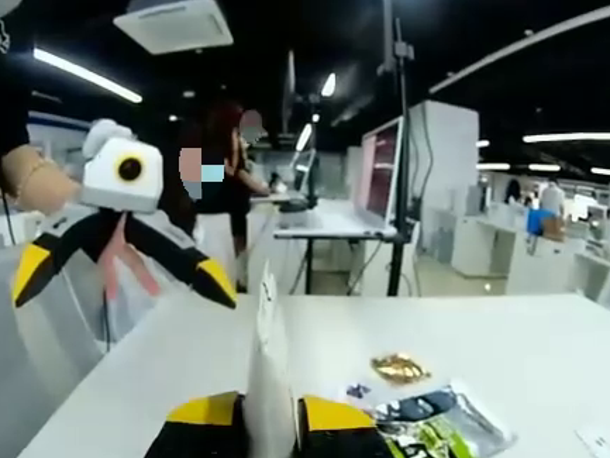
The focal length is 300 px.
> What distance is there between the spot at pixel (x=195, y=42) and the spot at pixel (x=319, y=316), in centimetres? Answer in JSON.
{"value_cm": 326.0}
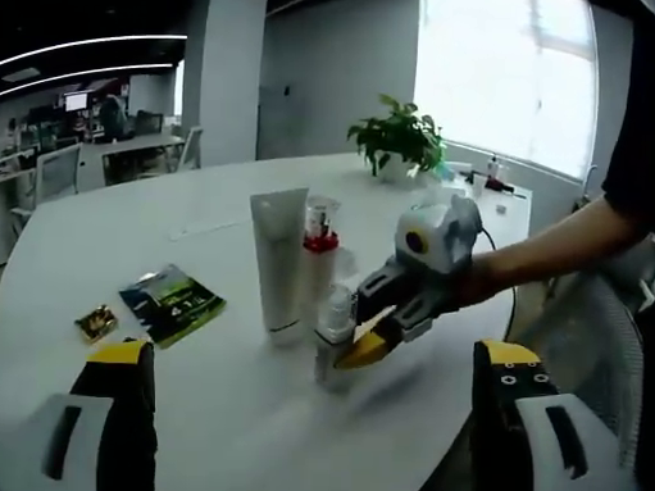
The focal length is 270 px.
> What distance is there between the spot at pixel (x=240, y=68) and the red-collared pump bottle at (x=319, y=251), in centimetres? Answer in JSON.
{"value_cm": 304.6}
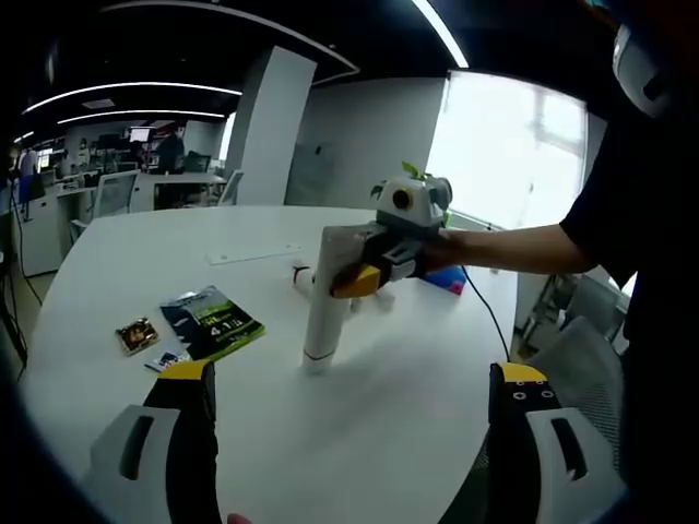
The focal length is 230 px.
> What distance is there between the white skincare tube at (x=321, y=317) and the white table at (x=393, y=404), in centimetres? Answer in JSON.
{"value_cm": 14.2}
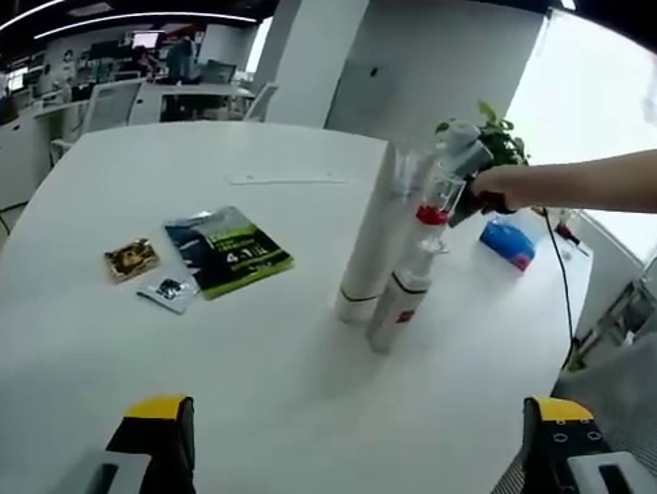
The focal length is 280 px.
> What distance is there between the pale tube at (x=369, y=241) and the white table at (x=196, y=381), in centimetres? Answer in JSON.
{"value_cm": 18.4}
